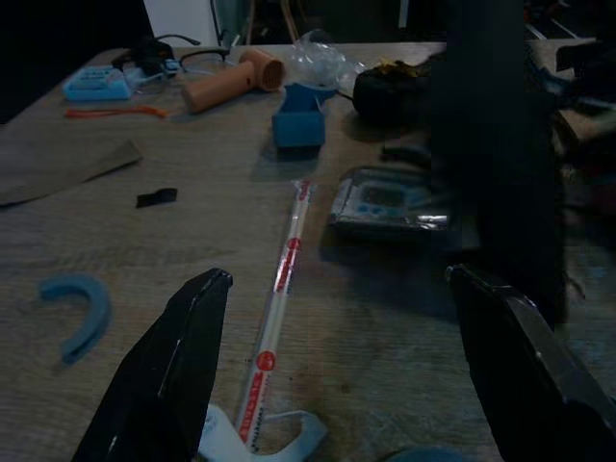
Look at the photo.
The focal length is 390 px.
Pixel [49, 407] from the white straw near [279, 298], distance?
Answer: 0.132 m.
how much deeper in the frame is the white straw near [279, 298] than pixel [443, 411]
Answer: 0.051 m.
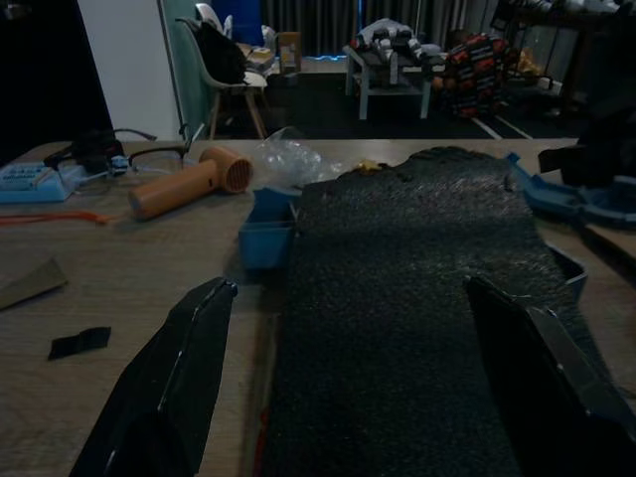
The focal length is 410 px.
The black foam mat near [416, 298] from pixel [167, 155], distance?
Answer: 0.335 m.
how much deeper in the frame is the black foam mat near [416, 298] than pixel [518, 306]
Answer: 0.118 m.
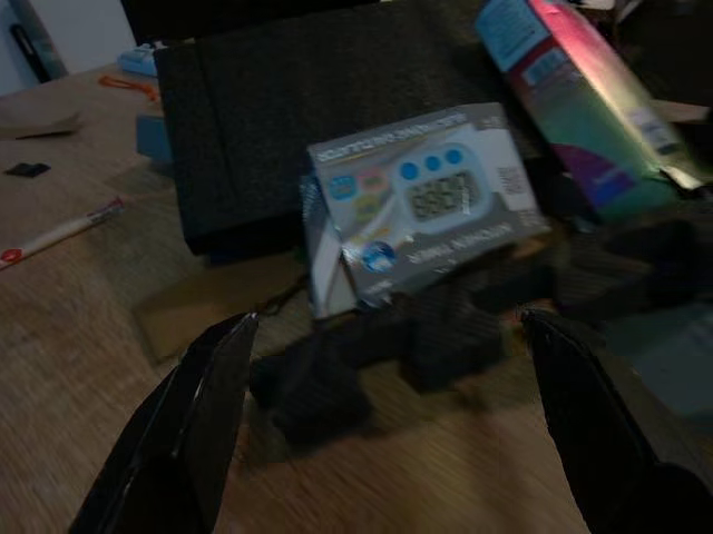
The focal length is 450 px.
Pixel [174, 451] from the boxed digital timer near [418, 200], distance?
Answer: 0.114 m.
